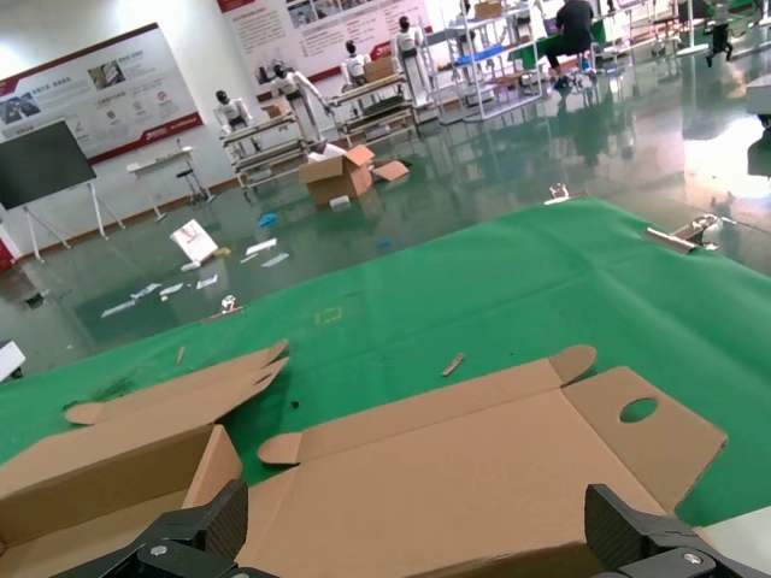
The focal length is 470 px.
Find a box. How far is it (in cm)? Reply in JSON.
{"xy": [335, 177], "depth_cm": 433.0}
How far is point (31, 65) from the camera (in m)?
6.331
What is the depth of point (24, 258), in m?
7.072
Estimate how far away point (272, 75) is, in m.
6.847
